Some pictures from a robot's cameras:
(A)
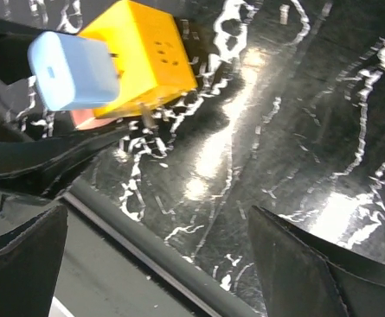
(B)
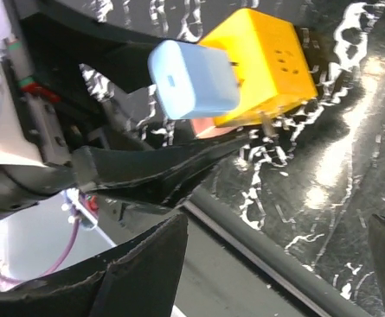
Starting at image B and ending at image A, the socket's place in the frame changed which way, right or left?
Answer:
left
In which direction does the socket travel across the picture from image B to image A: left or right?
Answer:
left
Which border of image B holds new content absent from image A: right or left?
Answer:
left
